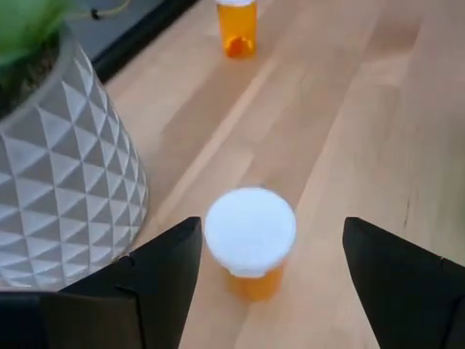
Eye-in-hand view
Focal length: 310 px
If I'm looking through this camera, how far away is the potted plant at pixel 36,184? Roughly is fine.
approx. 14 cm
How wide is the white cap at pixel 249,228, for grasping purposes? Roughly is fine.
approx. 4 cm
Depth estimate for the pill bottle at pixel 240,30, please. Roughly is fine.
approx. 33 cm
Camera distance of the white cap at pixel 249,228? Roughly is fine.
approx. 15 cm
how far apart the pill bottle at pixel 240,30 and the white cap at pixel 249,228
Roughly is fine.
approx. 25 cm
